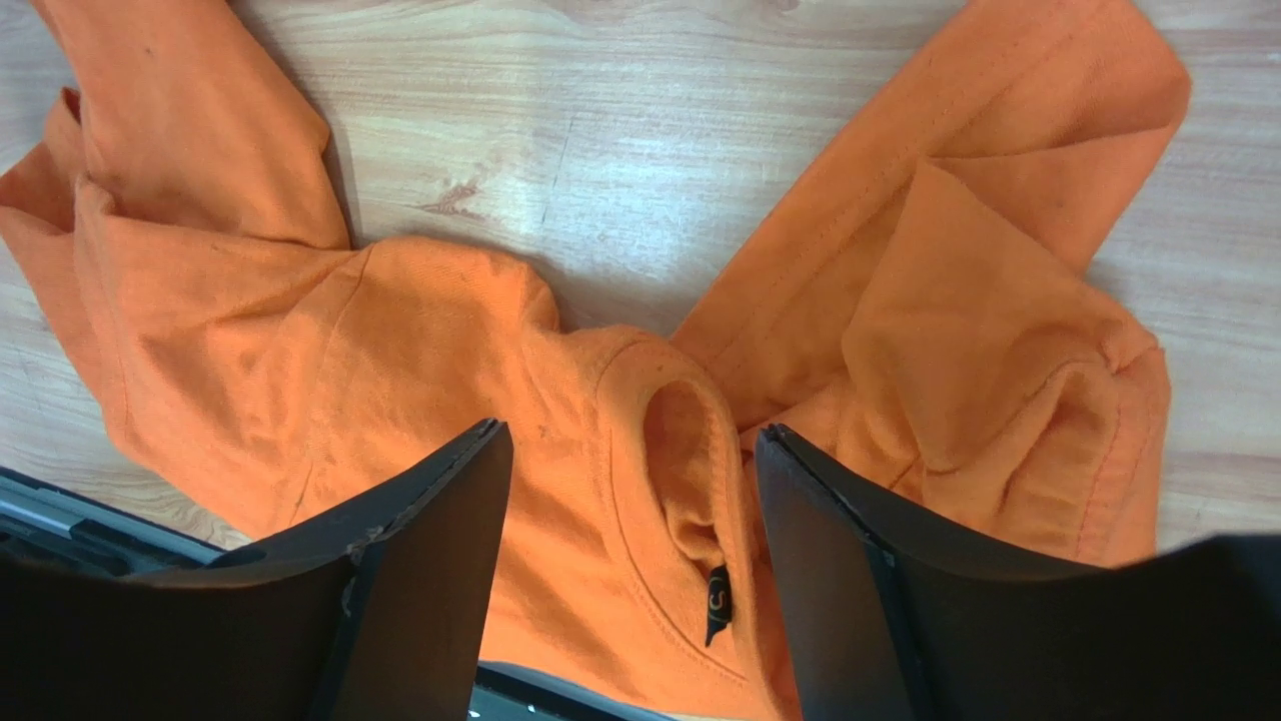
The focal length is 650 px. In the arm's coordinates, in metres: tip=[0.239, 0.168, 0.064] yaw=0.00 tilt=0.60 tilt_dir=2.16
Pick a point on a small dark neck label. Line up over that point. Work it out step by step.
Small dark neck label: at (720, 604)
Going straight down, the gripper lands at: (669, 384)
Gap right in the image ~ 0.018 m
Gap up in the image ~ -0.068 m
Image right, in the arm's axes = (cos(yaw), sin(yaw)) = (cos(0.00), sin(0.00)) = (1.000, 0.000)
Image up, in the arm's axes = (-sin(yaw), cos(yaw)) = (0.000, 1.000)
Move = gap right * image right + gap up * image up = 0.018 * (1.000, 0.000) + (-0.068) * (0.000, 1.000) = (0.018, -0.068) m
Target = tip + move = (0.239, 0.168) + (0.018, -0.068) = (0.257, 0.100) m
Length of the move = sqrt(0.018**2 + (-0.068)**2) = 0.070 m
Lined up before moving (within 0.02 m)? 0.070 >= 0.02, so no
